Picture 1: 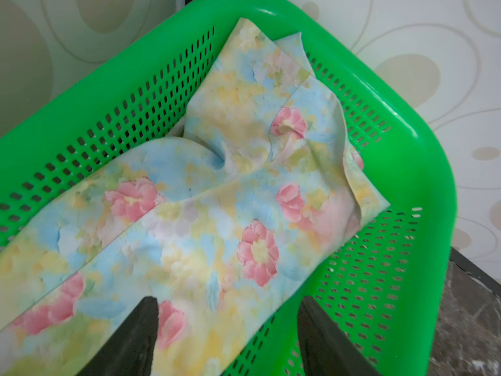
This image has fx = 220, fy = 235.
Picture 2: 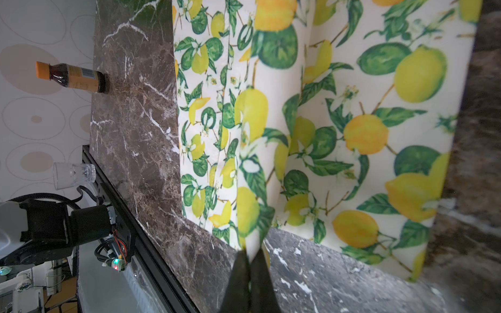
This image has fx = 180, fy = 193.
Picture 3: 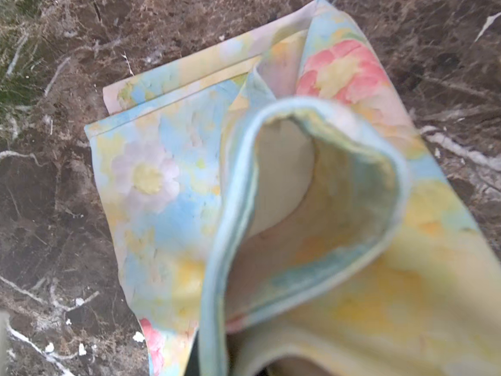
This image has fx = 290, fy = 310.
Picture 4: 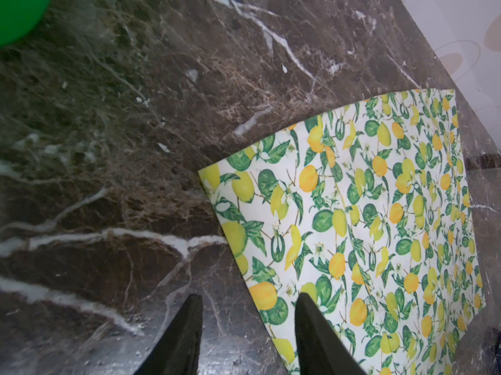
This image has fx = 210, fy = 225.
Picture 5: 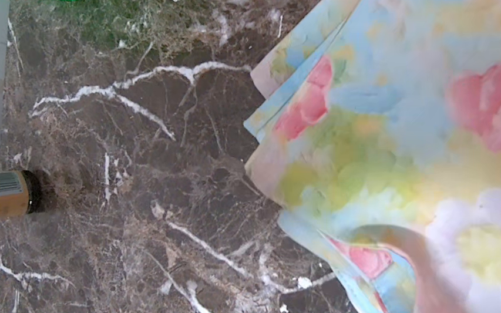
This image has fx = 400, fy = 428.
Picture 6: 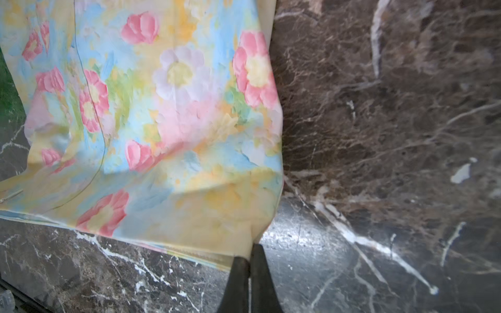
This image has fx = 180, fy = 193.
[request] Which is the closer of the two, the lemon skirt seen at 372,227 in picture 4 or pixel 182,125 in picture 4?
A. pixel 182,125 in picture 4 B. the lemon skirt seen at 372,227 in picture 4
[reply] A.
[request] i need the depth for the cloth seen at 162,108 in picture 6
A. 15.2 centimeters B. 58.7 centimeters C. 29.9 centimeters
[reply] A.
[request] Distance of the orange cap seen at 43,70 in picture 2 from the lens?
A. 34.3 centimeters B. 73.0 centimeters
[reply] A.
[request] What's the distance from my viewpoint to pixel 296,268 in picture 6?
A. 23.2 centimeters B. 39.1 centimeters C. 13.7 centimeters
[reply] C.
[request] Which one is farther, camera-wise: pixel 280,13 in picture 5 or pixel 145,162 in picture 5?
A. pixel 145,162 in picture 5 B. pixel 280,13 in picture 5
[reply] A.
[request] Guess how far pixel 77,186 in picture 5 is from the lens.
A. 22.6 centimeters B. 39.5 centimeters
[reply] B.
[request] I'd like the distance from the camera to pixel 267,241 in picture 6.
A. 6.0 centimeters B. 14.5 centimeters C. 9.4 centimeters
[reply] B.
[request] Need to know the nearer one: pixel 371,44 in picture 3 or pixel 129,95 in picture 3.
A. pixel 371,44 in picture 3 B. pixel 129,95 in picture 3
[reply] A.
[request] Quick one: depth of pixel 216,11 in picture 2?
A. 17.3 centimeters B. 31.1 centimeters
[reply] A.
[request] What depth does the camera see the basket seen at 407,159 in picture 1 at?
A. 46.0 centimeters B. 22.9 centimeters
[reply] B.
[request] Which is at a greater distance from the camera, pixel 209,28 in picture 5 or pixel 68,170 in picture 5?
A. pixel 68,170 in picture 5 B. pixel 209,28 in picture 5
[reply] A.
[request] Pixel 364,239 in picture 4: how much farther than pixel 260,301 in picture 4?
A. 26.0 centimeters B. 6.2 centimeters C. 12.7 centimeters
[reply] B.
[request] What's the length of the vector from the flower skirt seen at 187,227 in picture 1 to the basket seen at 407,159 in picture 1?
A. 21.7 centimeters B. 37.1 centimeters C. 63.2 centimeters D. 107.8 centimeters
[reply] A.
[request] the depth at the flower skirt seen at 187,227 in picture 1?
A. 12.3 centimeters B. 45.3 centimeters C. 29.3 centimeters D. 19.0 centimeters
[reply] D.
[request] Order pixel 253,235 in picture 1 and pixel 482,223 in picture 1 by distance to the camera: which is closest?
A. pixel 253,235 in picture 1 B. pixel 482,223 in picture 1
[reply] A.
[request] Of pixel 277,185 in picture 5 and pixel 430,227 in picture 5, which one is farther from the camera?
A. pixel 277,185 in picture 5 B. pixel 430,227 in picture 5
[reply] A.
